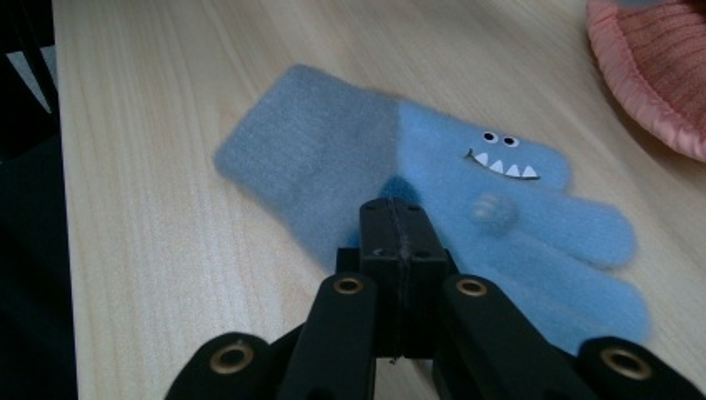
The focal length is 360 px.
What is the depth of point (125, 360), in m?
0.111
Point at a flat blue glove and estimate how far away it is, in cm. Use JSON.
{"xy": [432, 179], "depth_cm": 12.4}
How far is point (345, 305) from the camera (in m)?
0.061
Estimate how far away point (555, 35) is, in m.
0.149
